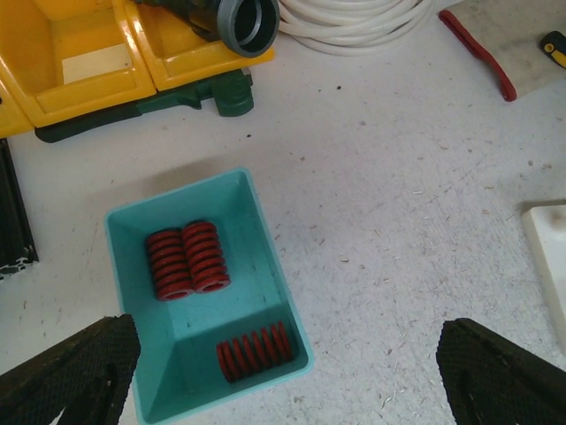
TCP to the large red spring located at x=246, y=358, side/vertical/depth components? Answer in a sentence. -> Along the gripper's own axes, the large red spring located at x=246, y=358 is offset from the fingertips by 3.3 centimetres left, 13.2 centimetres down and 11.2 centimetres forward.
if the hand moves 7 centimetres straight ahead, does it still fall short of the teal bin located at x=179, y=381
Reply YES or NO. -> YES
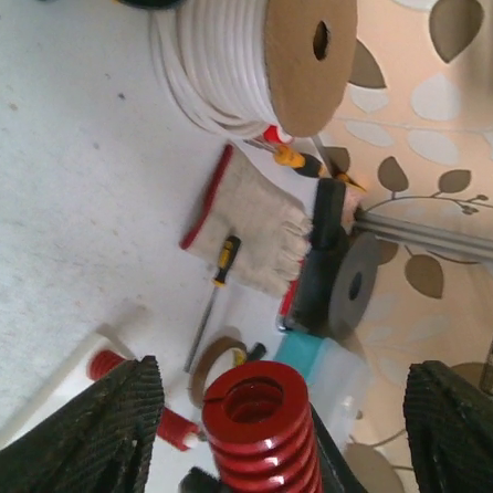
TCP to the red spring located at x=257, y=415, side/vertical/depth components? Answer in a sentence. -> Along the gripper's own axes, the red spring located at x=257, y=415 is offset from the fingertips by 1.0 centimetres left, 4.1 centimetres down and 2.7 centimetres forward.
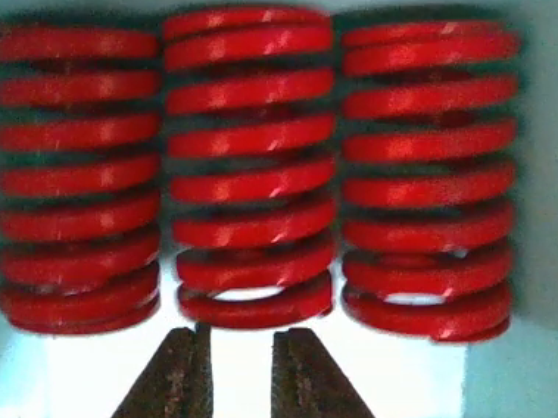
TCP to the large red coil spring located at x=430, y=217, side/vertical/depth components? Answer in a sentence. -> Along the gripper's own axes, the large red coil spring located at x=430, y=217 is offset from the fingertips by 2.8 centimetres right, 2.4 centimetres up and 0.6 centimetres forward.
